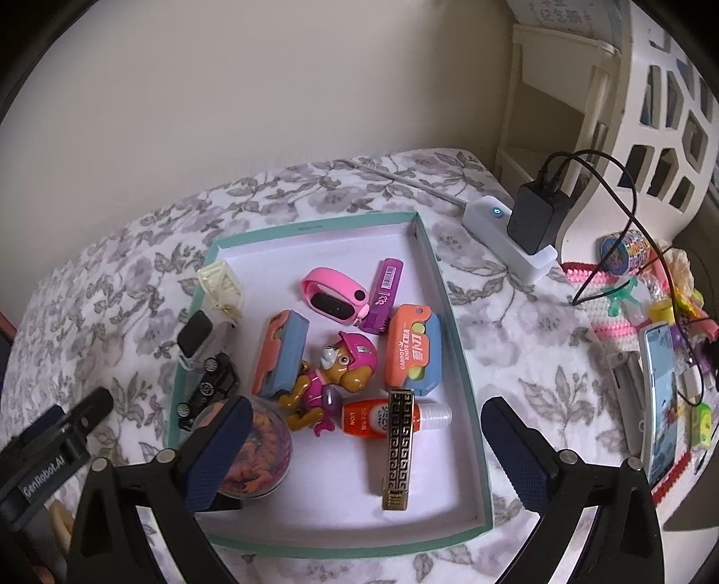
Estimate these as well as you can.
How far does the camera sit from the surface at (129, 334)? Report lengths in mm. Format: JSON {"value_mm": 254}
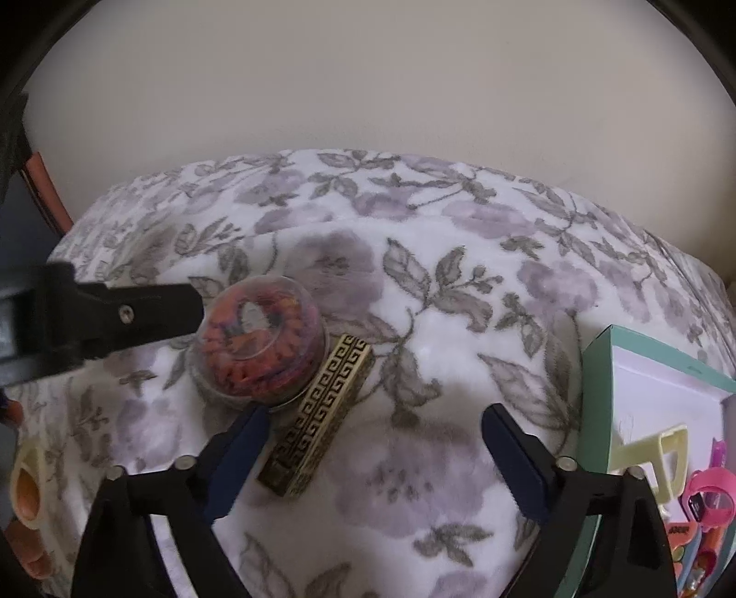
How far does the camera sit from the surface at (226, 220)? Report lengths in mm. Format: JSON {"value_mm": 226}
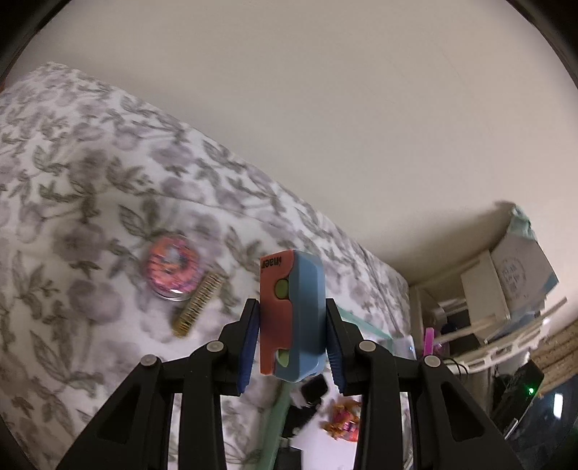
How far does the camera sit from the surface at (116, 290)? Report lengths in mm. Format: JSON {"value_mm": 181}
